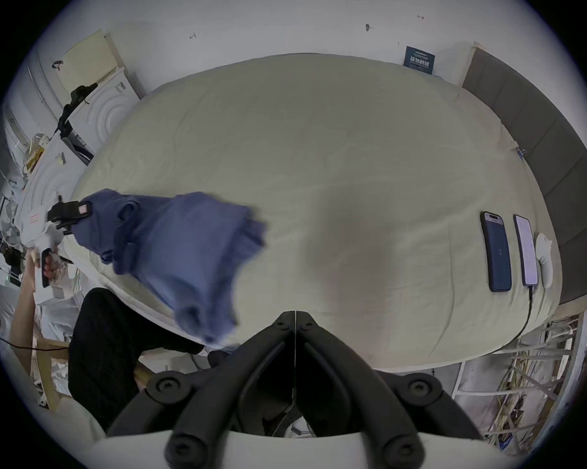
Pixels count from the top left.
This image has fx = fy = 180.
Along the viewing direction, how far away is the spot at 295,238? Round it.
roughly 10 in
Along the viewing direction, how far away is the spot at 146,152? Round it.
roughly 15 in
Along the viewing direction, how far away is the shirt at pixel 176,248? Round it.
roughly 10 in
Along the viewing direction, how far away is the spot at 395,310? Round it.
roughly 8 in
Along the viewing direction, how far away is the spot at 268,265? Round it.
roughly 9 in
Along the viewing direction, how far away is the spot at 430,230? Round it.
roughly 9 in
